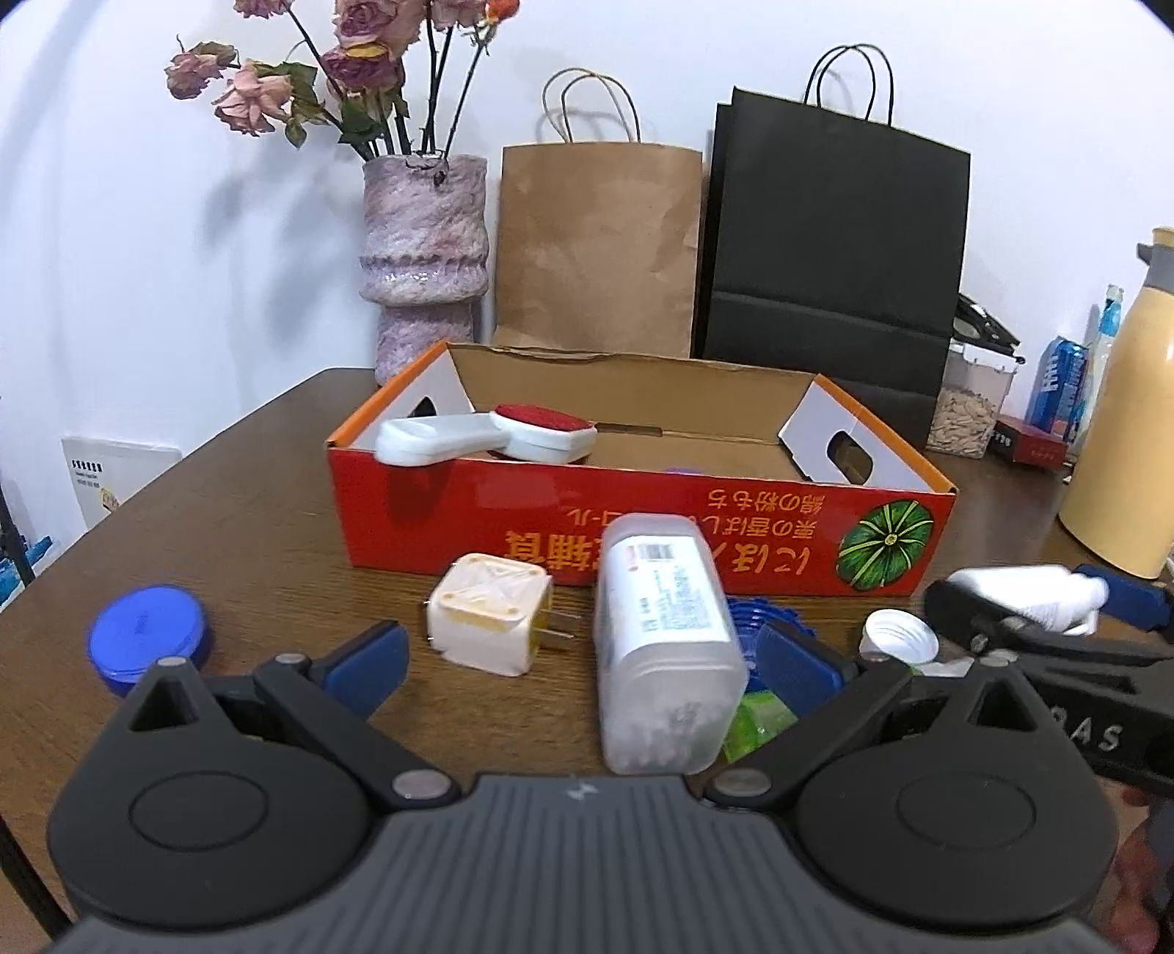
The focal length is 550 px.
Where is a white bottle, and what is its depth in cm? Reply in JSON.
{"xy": [1020, 587], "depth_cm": 13.8}
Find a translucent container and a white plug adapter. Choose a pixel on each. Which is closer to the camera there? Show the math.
Translucent container: pixel (660, 638), depth: about 15.6 cm
White plug adapter: pixel (487, 624), depth: about 20.7 cm
Comparison: 15.6 < 20.7
Closer: translucent container
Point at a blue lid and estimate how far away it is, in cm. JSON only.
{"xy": [147, 638], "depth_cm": 18.0}
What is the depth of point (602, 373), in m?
0.450
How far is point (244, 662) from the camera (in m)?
0.204
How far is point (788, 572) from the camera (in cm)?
26.9
